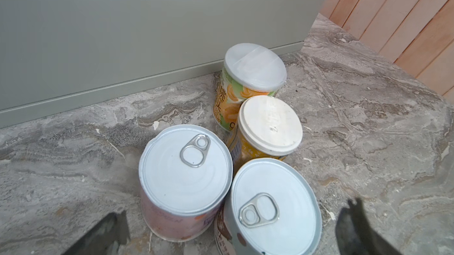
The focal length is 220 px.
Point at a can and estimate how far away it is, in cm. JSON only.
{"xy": [269, 221], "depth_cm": 16.2}
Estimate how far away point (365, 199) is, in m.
0.27
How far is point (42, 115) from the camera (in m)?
0.24
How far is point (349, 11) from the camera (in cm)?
70.4
